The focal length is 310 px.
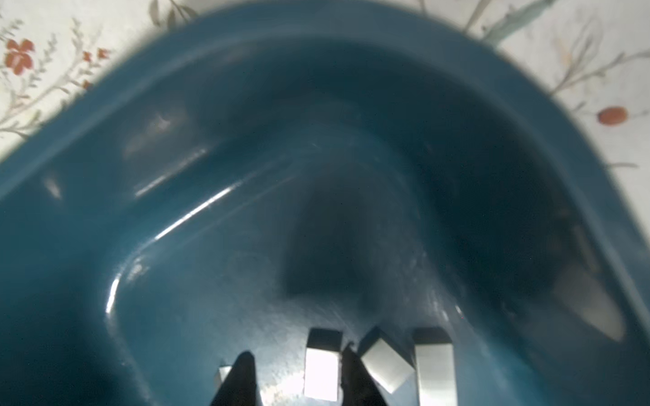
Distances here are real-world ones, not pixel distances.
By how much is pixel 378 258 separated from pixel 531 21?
0.282ft

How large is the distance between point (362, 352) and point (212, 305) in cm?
5.9

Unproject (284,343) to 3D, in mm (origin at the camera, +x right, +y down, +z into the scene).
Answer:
(-16, 51, 118)

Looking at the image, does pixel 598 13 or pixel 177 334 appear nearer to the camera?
pixel 598 13

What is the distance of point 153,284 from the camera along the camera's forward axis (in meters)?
0.118

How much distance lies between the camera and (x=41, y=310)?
0.098 m

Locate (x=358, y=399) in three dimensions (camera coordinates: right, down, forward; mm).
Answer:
(7, 43, 74)

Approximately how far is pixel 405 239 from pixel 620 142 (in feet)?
0.233

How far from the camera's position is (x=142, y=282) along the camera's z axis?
11.8 centimetres

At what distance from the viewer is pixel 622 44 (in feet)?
0.328

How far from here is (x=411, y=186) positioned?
106mm

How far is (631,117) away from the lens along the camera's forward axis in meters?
0.102

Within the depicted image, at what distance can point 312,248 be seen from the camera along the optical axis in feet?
0.367

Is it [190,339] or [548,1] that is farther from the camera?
[190,339]

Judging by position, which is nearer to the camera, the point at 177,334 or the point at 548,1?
the point at 548,1

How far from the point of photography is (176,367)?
0.122 metres

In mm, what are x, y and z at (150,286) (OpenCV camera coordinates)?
(-71, 32, 118)

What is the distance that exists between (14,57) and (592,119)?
214 mm

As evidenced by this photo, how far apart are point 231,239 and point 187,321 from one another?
0.037 meters

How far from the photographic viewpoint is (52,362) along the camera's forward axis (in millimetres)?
101

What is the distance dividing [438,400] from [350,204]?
7.2 centimetres
